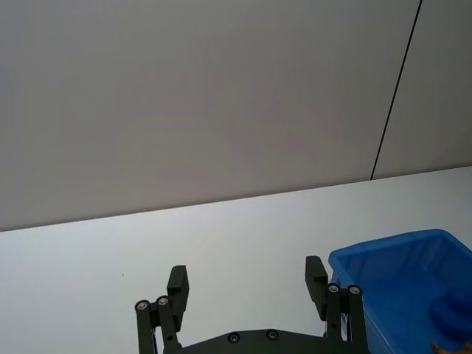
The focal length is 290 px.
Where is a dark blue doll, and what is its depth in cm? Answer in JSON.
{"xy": [451, 313], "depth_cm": 33.2}
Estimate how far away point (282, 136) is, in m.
0.521
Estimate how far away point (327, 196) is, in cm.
56.7
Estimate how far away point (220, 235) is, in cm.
47.2
